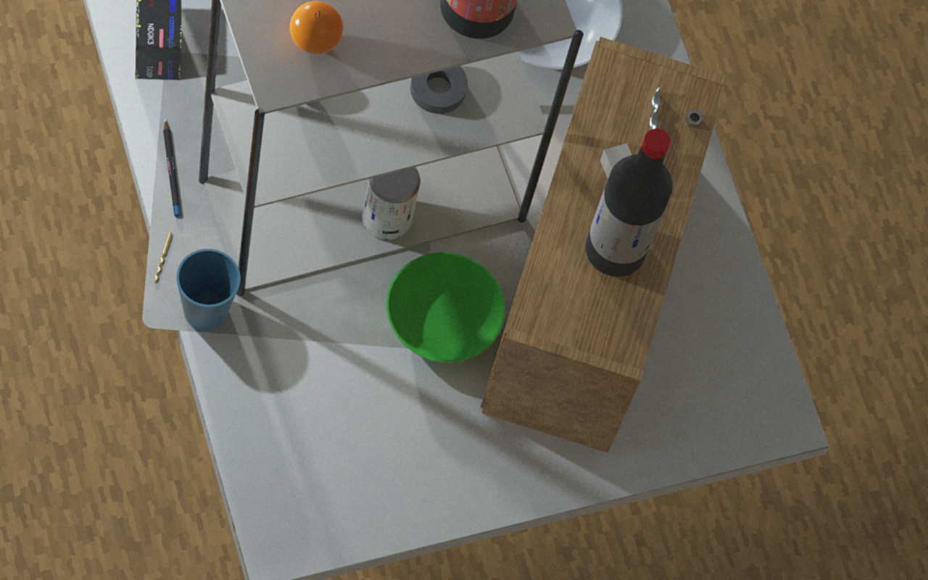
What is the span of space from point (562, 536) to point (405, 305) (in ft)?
2.71

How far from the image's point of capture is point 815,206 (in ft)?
16.04

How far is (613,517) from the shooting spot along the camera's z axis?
4.64 meters

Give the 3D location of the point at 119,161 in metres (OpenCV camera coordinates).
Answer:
(-0.546, -0.204, 4.783)

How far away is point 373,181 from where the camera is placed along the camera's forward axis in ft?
12.60

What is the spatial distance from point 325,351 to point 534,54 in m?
0.52

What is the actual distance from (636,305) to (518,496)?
320 millimetres

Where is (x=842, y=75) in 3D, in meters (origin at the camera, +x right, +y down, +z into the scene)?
(0.628, -0.356, 4.993)

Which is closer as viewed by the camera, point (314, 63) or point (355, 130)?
point (314, 63)

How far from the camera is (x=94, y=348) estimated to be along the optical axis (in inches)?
183.12

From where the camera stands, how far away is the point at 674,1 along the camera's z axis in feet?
16.45

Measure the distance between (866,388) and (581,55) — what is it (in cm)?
96.7

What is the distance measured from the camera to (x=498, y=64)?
3.78 m

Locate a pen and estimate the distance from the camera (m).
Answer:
[171, 170], 3.947 m

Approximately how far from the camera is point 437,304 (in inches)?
154.27

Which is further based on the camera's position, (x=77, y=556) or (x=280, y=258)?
(x=77, y=556)

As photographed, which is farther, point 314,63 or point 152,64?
point 152,64

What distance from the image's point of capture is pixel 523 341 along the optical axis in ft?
11.95
